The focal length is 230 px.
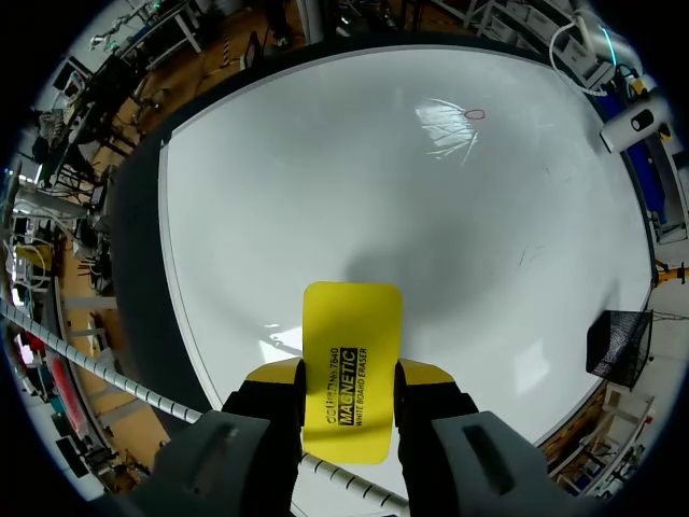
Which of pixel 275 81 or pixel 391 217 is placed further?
pixel 275 81

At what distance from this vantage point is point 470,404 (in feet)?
0.199

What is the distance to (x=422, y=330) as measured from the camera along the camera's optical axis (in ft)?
0.566

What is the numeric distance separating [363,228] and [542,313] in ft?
0.666

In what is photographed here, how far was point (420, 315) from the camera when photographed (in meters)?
0.174

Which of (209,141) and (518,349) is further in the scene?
(209,141)

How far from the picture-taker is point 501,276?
0.566ft

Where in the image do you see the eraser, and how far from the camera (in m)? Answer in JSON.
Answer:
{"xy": [352, 324], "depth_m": 0.099}

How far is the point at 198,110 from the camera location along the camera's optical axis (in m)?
0.209

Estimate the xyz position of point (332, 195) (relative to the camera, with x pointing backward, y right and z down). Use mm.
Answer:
(-185, -15, -57)

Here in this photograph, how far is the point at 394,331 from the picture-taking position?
9.9 centimetres

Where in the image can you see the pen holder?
[616, 349]

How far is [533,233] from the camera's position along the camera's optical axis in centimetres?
17.4

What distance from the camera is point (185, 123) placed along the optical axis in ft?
0.678

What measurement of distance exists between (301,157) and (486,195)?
17.6 cm

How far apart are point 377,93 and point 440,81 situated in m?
0.090

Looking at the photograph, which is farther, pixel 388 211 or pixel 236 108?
pixel 236 108

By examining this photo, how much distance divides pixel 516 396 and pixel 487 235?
175 mm

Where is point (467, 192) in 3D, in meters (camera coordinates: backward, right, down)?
(-0.180, 0.107, -0.065)
